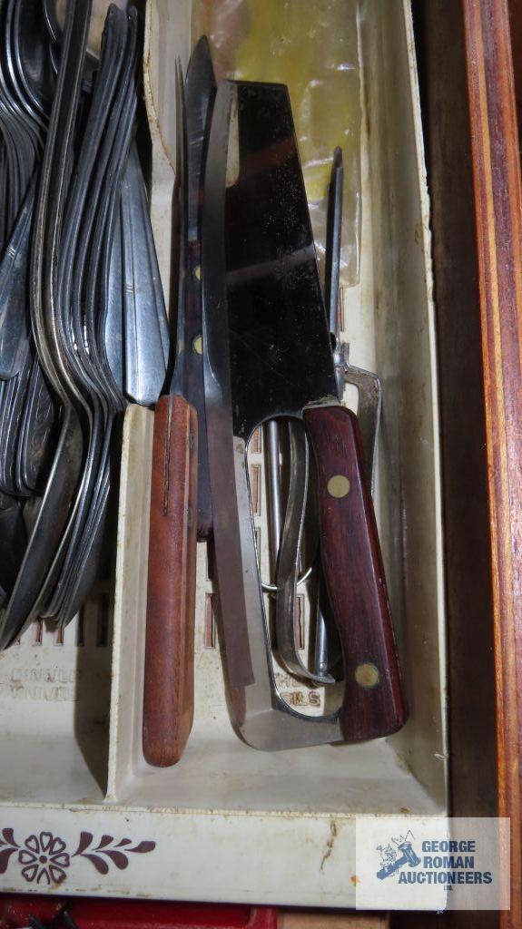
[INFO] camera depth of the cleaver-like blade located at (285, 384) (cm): 26.3
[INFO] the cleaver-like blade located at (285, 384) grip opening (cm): 5.1
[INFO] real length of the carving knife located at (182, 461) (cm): 24.1
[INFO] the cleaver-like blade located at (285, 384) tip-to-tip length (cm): 23.9
